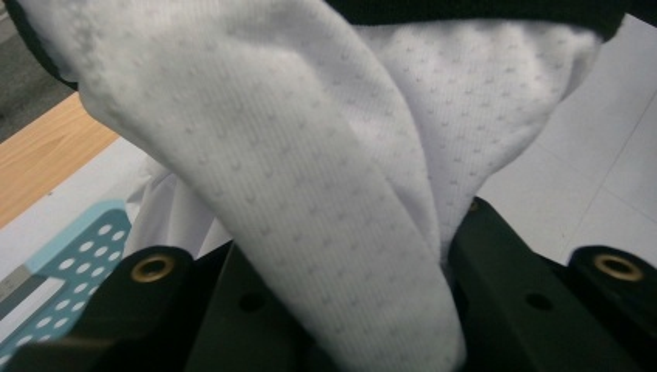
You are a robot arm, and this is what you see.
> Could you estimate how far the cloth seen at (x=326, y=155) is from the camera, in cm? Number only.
5.8
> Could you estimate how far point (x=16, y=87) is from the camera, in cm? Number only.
104.5
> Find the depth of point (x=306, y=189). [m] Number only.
0.057
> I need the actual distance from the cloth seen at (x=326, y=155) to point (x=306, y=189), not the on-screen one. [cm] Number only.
0.7
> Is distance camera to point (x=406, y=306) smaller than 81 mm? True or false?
True
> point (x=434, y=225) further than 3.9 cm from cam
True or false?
True
